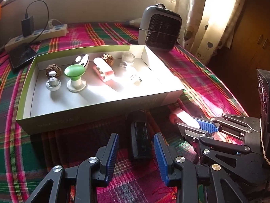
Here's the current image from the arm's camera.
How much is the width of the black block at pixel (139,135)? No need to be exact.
Around 21 mm, I'd say.
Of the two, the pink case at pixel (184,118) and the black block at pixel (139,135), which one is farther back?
The pink case is the more distant one.
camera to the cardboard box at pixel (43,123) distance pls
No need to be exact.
The depth is 108 mm.
